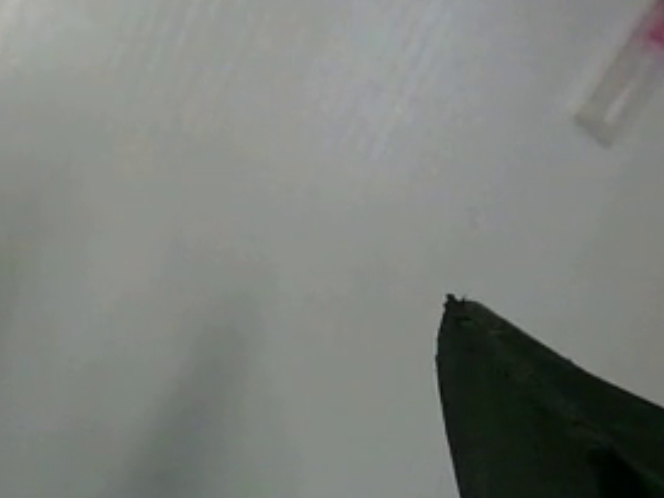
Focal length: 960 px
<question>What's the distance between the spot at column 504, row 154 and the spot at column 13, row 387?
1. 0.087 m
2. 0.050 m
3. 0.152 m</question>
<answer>3</answer>
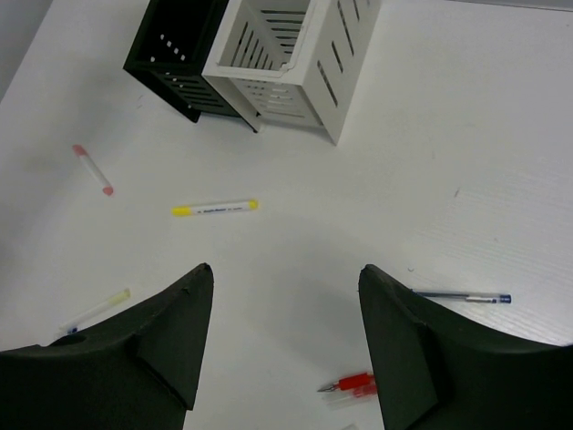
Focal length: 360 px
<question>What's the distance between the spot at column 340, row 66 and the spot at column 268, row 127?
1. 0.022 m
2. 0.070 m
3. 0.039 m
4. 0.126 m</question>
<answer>4</answer>
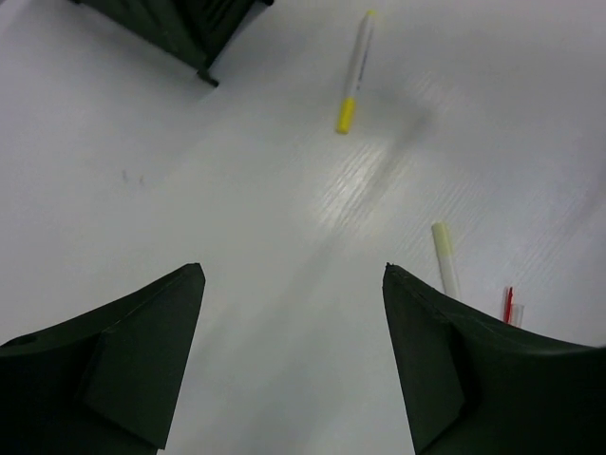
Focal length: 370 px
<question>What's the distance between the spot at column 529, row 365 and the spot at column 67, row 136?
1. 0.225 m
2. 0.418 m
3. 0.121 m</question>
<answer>2</answer>
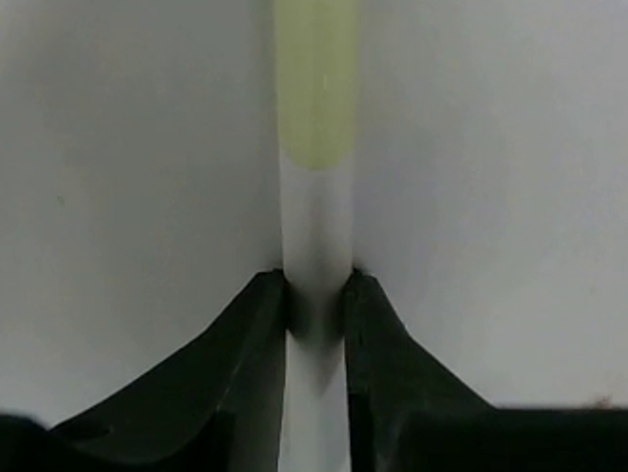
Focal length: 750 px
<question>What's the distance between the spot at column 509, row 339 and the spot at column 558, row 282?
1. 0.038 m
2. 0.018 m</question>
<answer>2</answer>
